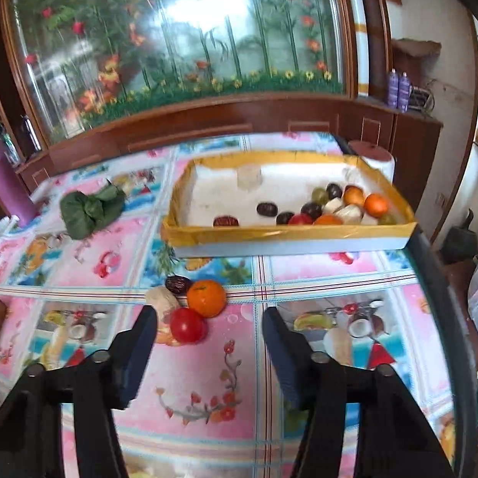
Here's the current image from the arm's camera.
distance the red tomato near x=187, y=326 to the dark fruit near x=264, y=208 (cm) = 17.4
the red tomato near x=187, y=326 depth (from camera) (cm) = 18.6
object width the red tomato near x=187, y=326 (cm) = 3.0
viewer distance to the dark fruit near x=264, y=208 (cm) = 28.5
